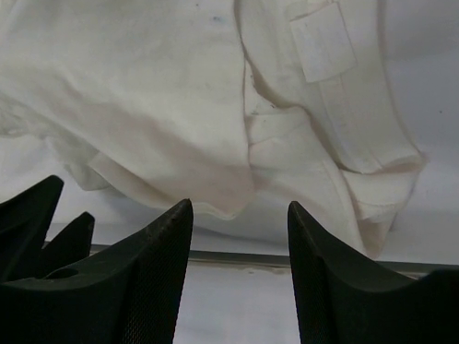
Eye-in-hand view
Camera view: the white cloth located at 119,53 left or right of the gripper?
left
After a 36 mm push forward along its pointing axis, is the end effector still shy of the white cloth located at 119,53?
yes
